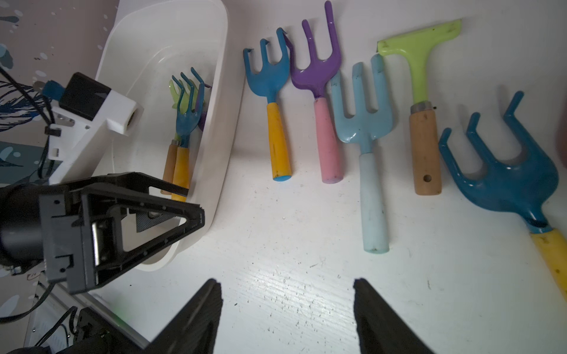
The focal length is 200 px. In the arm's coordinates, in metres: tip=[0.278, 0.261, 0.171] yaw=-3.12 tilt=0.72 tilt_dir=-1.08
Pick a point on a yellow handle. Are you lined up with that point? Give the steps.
Yellow handle: at (278, 145)
Spot straight below the gripper: (333, 241)
Gap right in the image ≈ -0.064 m
Gap up in the image ≈ 0.115 m
Image right, in the arm's axes = (cos(yaw), sin(yaw)) = (cos(-3.12), sin(-3.12)) = (-1.000, -0.022)
Image up, in the arm's axes = (-sin(yaw), cos(yaw)) = (0.022, -1.000)
Move = gap right × image right + gap up × image up = -0.064 × (-1.000, -0.022) + 0.115 × (0.022, -1.000) = (0.067, -0.114) m
New position = tip + move = (0.278, 0.261) + (0.067, -0.114) = (0.345, 0.147) m
Length of the move = √(0.067² + (-0.114)²) = 0.132 m
Lined up (within 0.02 m)? 0.132 ≥ 0.02, so no
